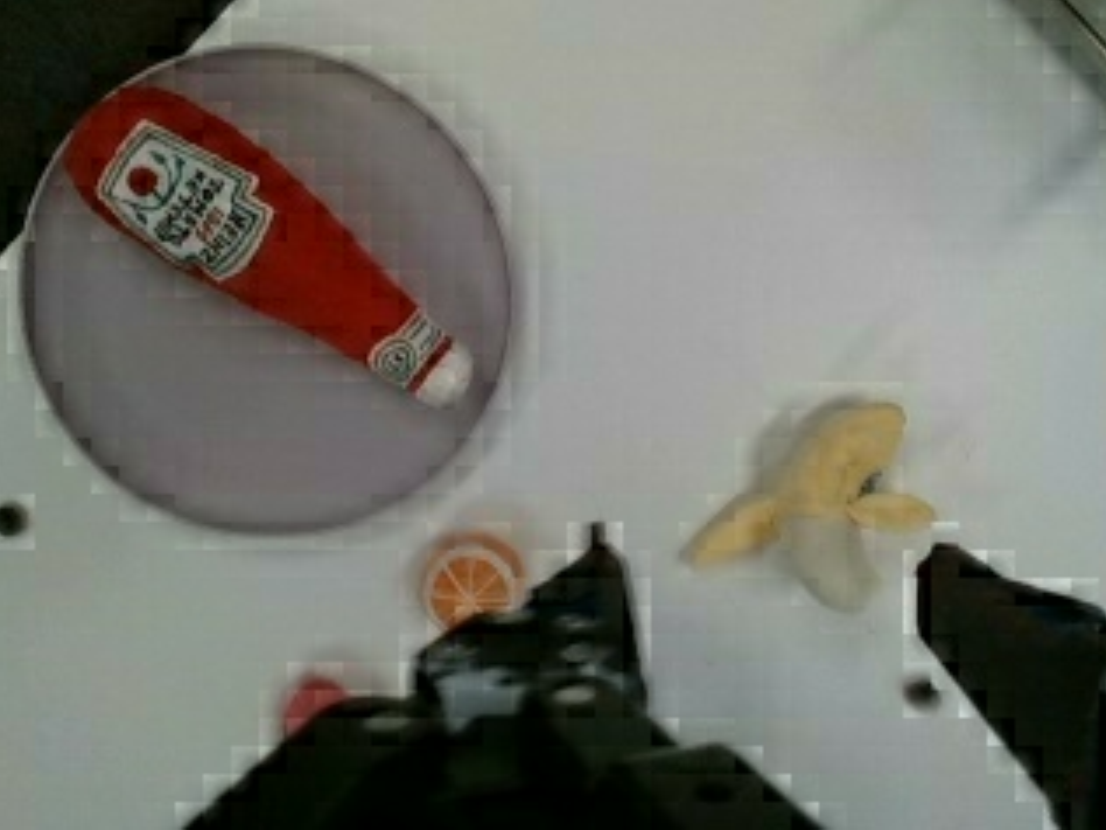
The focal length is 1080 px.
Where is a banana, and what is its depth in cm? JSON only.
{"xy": [817, 499], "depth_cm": 57.6}
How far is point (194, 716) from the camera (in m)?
0.574
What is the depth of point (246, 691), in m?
0.574
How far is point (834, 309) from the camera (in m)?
0.581
